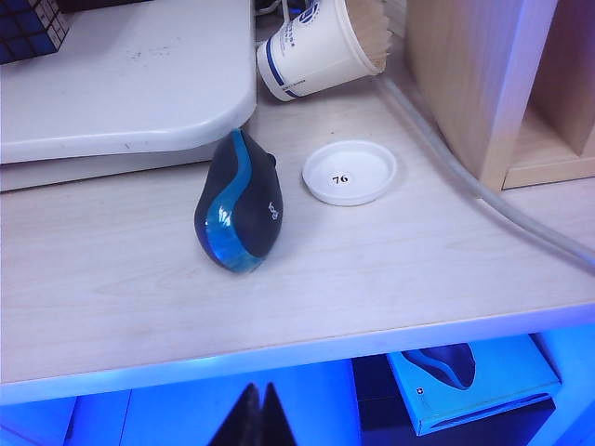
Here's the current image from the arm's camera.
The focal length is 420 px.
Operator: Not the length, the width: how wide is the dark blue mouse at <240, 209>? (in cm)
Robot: 4.8 cm
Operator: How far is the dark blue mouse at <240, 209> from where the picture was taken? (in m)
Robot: 0.229 m
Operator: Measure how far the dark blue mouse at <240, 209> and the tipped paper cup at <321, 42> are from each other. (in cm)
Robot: 17.0 cm
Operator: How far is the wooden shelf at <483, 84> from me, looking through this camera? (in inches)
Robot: 9.5 in
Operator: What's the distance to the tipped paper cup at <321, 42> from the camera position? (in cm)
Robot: 32.6 cm
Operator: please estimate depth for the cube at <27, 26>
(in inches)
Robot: 14.6 in
